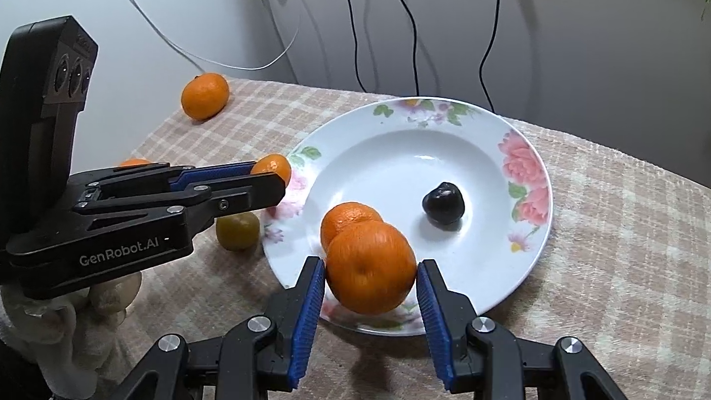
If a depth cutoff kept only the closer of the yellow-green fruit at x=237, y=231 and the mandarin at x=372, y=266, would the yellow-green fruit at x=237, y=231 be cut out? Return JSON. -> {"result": "yes"}
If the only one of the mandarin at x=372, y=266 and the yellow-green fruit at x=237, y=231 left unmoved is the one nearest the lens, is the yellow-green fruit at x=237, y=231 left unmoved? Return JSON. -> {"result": "no"}
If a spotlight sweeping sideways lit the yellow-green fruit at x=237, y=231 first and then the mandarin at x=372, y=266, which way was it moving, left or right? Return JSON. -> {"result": "right"}
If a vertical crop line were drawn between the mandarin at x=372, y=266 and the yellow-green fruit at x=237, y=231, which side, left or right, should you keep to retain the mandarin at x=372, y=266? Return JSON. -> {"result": "right"}
